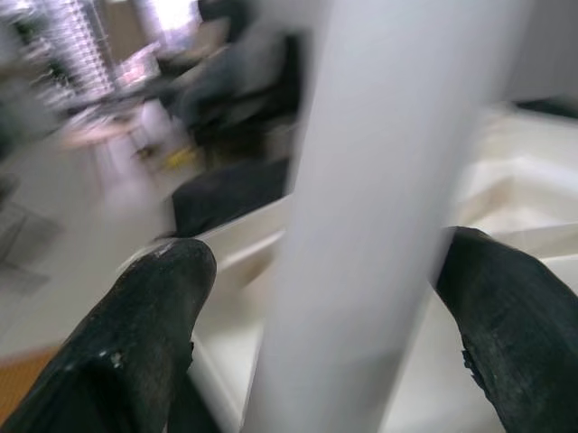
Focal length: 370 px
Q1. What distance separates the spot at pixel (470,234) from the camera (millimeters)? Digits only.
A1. 86

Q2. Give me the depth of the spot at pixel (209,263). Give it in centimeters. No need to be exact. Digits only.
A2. 10

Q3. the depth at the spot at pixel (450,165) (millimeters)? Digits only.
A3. 67

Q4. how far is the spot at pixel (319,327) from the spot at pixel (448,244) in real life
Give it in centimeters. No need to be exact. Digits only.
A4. 4

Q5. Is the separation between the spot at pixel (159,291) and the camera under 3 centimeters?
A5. No.

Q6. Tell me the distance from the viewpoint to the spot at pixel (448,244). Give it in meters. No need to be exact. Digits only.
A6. 0.08

